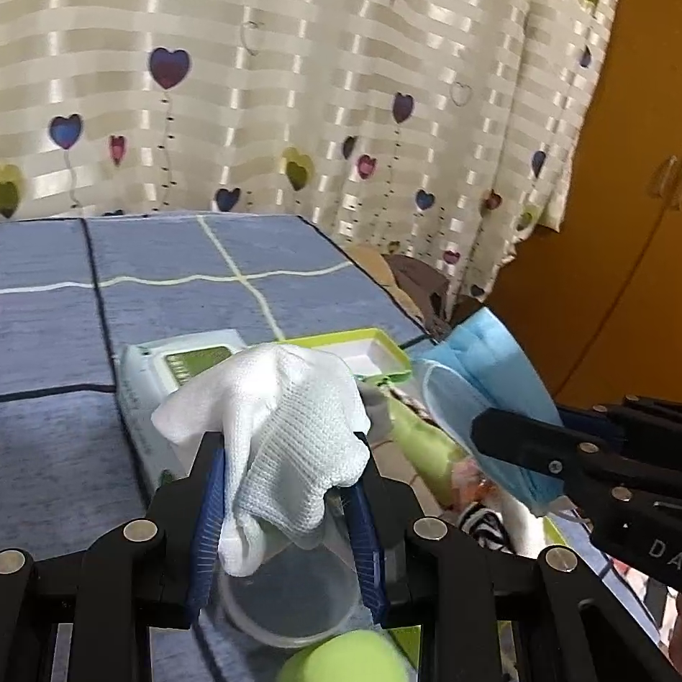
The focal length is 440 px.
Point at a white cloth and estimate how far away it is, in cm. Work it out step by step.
Position in the image: (288, 410)
Edges: (232, 356), (321, 541)
Span in the image = √((321 − 232)² + (541 − 356)²) = 205 px
Actual span ≈ 5.6 cm
Distance from the camera = focal length × actual span ÷ span in the image = 440 × 5.6 ÷ 205 = 12.0 cm
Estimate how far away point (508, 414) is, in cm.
15.1
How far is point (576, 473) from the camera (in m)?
0.121
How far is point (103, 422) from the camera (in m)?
0.304
